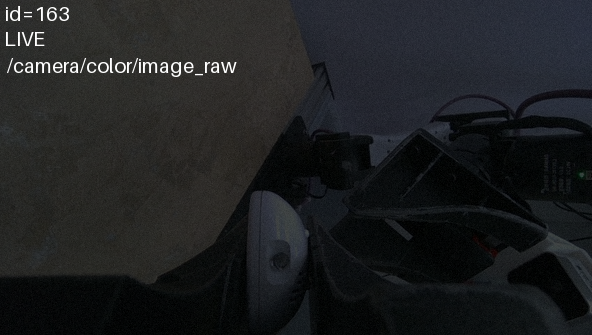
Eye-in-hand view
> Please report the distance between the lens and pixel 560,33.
I'd say 0.547m.
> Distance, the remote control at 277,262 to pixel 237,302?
roughly 0.016m
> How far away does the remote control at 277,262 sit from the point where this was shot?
Depth: 0.090m.
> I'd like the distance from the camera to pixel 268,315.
About 0.088m from the camera.
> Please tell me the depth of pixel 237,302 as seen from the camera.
Depth: 0.083m.
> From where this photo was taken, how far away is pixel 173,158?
About 0.323m from the camera.
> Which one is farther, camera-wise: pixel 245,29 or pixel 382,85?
Looks like pixel 382,85.
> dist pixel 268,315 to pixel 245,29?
Around 0.446m, point to point.
